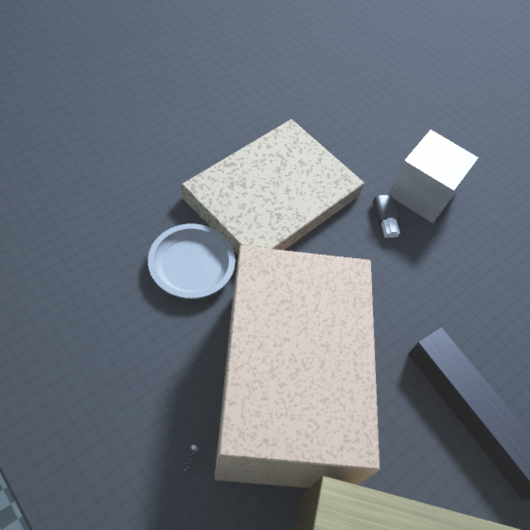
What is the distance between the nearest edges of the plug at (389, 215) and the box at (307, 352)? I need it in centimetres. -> 7.9
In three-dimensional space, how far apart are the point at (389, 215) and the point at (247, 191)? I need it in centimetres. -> 12.5
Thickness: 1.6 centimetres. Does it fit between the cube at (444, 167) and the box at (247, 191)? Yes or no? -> yes
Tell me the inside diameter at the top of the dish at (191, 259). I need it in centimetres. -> 5.9
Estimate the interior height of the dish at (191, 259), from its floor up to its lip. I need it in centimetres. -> 0.8
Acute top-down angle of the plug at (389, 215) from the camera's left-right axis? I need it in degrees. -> 82
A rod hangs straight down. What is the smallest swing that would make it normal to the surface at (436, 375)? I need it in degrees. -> 90
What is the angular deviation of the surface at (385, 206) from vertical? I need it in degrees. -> 88
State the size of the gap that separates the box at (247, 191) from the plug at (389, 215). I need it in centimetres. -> 1.3
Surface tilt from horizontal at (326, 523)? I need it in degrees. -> 0
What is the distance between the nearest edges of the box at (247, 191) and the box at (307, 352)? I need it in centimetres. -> 2.4
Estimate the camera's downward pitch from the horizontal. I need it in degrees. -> 59
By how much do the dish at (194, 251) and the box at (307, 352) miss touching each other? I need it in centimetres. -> 0.8
